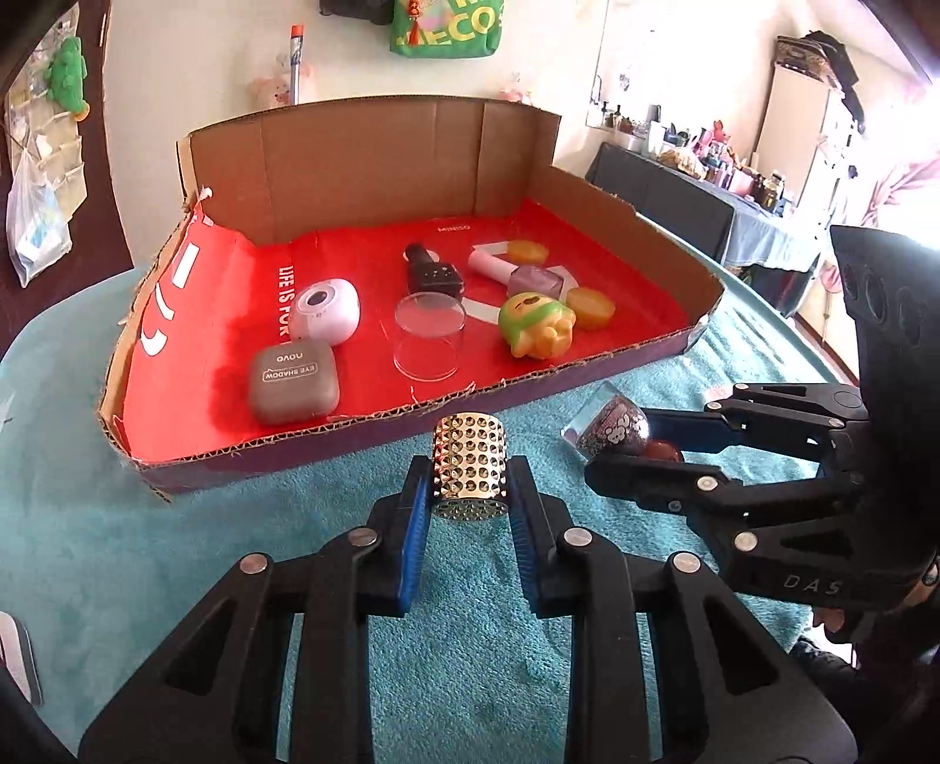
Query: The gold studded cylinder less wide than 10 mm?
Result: No.
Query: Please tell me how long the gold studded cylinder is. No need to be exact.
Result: 36 mm.
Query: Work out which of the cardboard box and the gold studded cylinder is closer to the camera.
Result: The gold studded cylinder.
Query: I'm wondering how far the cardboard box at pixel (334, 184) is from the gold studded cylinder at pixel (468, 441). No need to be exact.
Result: 297 mm.
